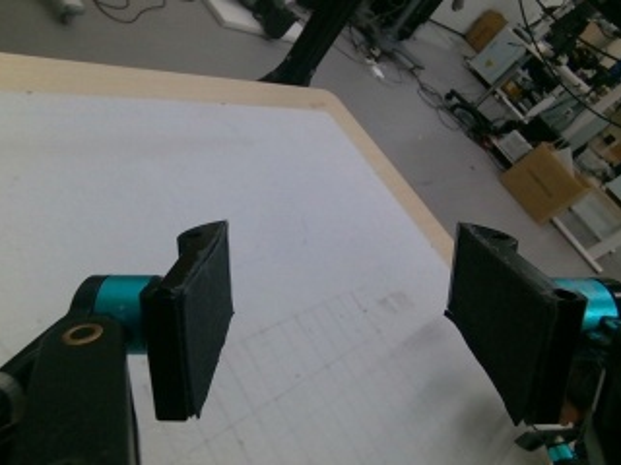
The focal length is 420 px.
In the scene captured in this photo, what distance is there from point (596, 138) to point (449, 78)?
1421 millimetres

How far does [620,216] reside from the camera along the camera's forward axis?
3.469 meters

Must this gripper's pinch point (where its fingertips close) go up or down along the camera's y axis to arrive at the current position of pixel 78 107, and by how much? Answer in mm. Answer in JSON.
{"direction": "up", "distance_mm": 117}

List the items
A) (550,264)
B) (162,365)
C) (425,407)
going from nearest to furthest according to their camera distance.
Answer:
(162,365) < (425,407) < (550,264)

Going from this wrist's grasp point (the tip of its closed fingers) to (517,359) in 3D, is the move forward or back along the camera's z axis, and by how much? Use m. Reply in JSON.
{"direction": "back", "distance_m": 0.036}

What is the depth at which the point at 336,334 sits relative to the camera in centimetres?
37.3

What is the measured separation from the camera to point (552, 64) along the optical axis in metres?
3.465

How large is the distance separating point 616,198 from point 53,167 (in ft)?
14.292

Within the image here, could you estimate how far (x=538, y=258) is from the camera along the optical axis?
2518 mm

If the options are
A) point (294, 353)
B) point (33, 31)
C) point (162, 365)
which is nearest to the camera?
point (162, 365)

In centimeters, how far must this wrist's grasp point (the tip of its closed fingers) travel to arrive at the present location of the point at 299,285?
27.3

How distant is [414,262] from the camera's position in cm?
51.7

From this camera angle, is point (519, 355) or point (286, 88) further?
point (286, 88)

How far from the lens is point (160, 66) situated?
1.592m

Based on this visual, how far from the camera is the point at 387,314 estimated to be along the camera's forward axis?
42.8 centimetres

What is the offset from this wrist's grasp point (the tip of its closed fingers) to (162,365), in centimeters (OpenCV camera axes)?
(-3.3, 1.5, -4.2)

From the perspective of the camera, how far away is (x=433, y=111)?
10.378ft

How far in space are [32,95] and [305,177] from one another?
278 millimetres

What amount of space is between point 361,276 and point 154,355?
381mm

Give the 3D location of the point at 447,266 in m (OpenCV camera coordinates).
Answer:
(0.182, 0.045, 0.564)

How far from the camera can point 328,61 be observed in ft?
8.492

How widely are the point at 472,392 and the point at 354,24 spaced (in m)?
3.374

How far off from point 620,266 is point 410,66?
225.7 cm

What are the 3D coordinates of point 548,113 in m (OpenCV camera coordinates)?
(1.950, -0.980, 3.482)

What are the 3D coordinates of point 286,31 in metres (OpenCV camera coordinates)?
(-0.136, -1.118, 2.335)

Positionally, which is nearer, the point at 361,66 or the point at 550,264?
the point at 550,264

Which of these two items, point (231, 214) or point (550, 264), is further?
point (550, 264)
